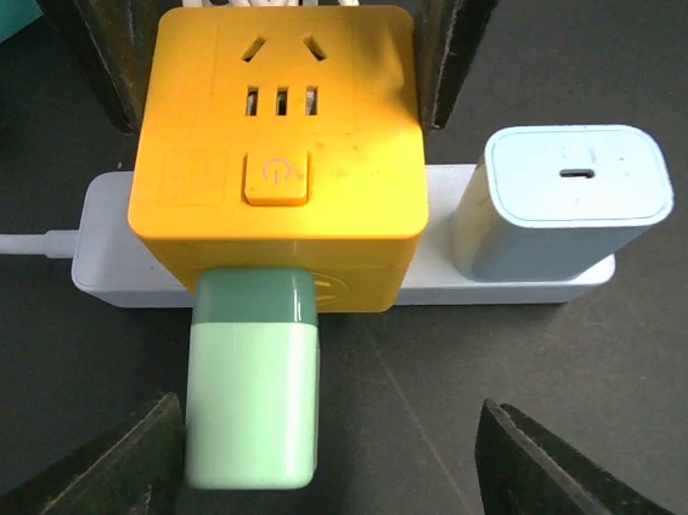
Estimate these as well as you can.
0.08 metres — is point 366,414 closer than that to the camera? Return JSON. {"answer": false}
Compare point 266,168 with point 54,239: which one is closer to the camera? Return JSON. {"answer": "point 266,168"}
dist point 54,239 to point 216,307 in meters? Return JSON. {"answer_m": 0.093}
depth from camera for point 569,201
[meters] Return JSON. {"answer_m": 0.112}
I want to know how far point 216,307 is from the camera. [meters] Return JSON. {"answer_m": 0.099}
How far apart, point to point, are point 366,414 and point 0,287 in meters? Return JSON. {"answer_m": 0.145}
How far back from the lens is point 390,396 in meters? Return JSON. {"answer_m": 0.160}
